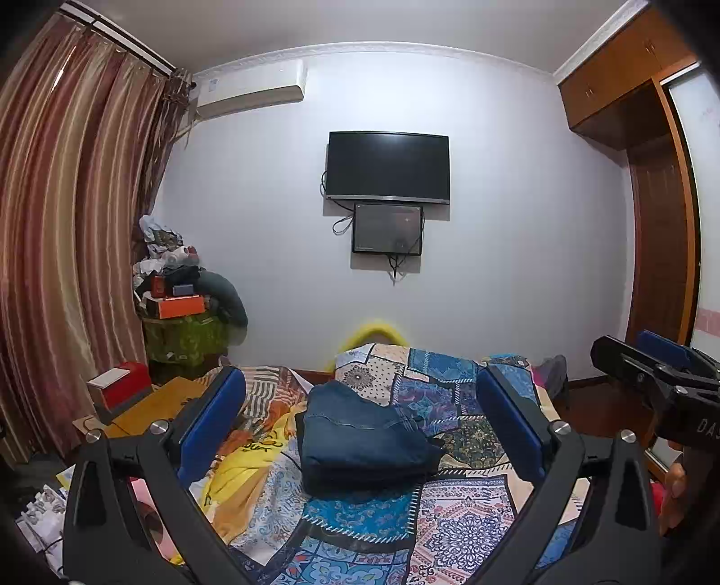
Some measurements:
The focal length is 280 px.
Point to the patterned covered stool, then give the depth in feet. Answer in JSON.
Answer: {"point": null, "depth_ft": null}
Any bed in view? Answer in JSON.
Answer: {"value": true}
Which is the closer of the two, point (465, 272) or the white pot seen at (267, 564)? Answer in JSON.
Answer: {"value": null}
